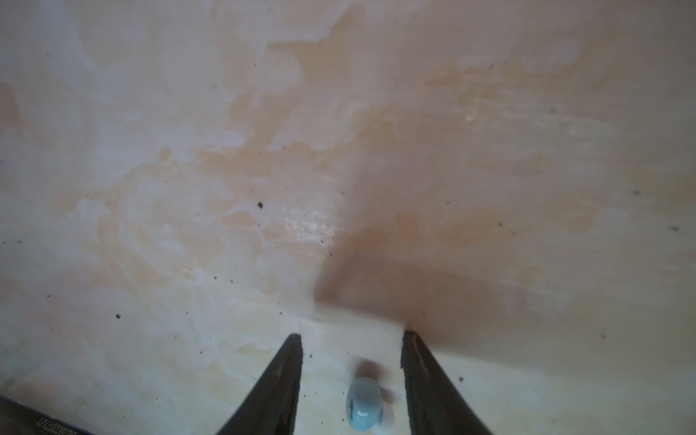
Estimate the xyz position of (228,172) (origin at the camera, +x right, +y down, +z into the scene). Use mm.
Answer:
(-45, -13, 90)

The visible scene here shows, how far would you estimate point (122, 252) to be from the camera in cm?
12.0

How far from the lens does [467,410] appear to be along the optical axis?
62 millimetres

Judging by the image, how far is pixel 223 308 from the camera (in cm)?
11.8

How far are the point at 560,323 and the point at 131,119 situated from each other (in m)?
0.168

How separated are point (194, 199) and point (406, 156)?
8.4 cm

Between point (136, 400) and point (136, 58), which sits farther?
point (136, 400)

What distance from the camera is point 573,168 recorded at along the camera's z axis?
0.065 meters

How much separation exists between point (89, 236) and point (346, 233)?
134mm

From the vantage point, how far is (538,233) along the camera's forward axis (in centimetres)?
7.3

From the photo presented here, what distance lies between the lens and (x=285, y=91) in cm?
7.5

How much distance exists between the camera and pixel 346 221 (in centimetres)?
8.6

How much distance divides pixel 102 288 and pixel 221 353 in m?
0.075

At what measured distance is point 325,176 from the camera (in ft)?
0.268

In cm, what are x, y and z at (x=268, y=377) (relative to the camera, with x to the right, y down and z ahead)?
(-2.4, 4.7, 7.3)

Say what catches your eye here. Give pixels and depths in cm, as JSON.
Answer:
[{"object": "earbud", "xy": [364, 406], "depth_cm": 10.2}]

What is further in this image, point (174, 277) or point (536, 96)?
point (174, 277)

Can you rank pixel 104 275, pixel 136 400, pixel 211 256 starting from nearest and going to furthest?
1. pixel 211 256
2. pixel 104 275
3. pixel 136 400
